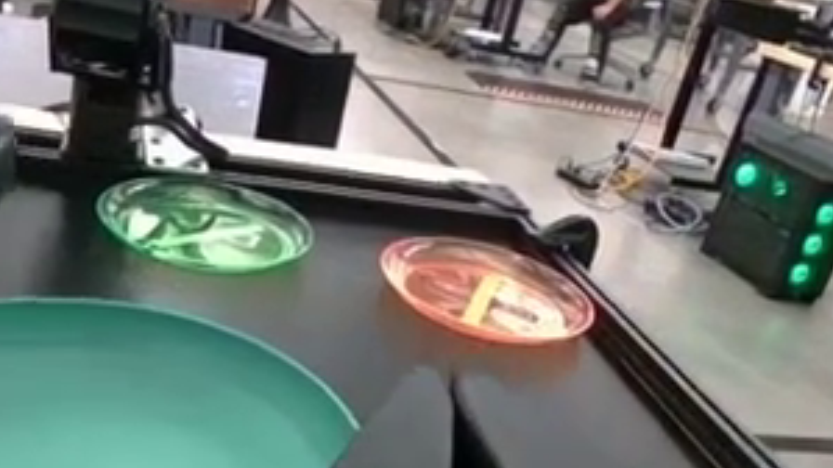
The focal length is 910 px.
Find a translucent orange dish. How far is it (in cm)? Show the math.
Position in the image: (475, 285)
Opposite edges: (382, 266), (591, 318)
Size in pixels = sqrt((591 - 382)^2 + (318 - 266)^2) = 215 px
True size ≈ 15.0 cm
Depth = focal length * true size / size in pixels = 910 * 15.0 / 215 = 63.5 cm
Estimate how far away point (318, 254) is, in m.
0.660
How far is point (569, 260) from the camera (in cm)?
73.5
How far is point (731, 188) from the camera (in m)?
3.678
